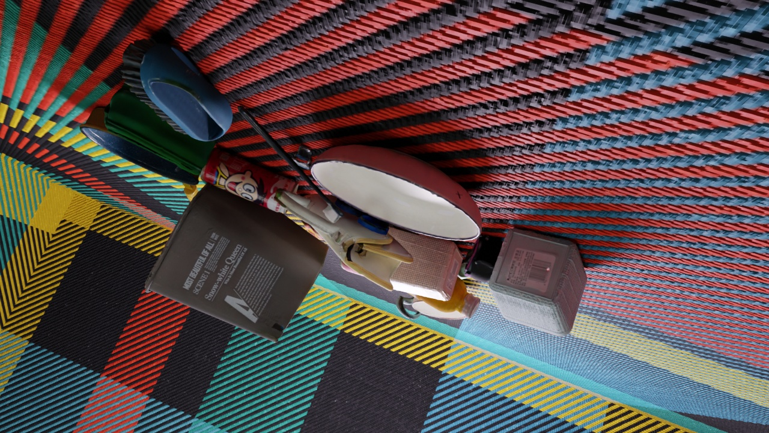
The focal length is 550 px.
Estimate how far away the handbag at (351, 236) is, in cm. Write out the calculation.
Edges: (277, 191), (410, 263)
Physical span: about 20.3 cm
Span in pixels = sqrt((410 - 277)^2 + (263 - 191)^2) = 151 px
Distance = focal length * physical span / span in pixels = 550 * 20.3 / 151 = 73.9 cm
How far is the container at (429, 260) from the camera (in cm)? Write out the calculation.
Edges: (389, 234), (459, 251)
Physical span: about 10.9 cm
Span in pixels = sqrt((459 - 389)^2 + (251 - 234)^2) = 72 px
Distance = focal length * physical span / span in pixels = 550 * 10.9 / 72 = 83.3 cm
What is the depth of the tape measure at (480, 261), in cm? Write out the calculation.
Edges: (490, 235), (474, 279)
Physical span: about 6.0 cm
Span in pixels = sqrt((490 - 474)^2 + (279 - 235)^2) = 47 px
Distance = focal length * physical span / span in pixels = 550 * 6.0 / 47 = 70.2 cm
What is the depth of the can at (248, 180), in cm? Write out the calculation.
Edges: (210, 156), (296, 192)
Physical span: about 13.7 cm
Span in pixels = sqrt((296 - 210)^2 + (192 - 156)^2) = 93 px
Distance = focal length * physical span / span in pixels = 550 * 13.7 / 93 = 81.0 cm
